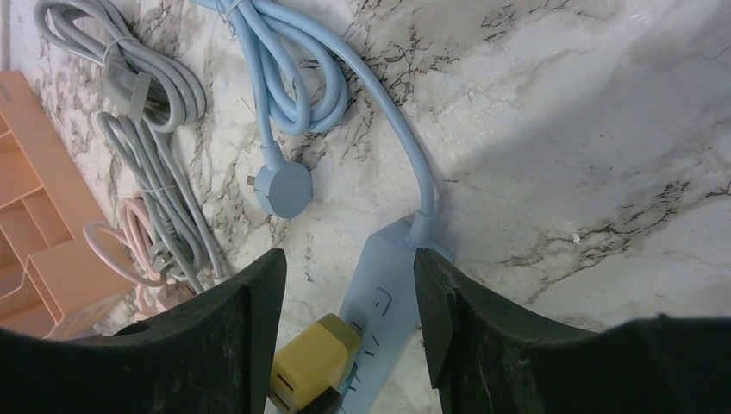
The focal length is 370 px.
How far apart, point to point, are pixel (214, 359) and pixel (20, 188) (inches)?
23.3
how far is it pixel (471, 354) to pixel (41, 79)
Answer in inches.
24.0
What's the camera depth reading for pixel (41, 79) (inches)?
18.2
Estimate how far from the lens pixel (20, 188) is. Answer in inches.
19.1
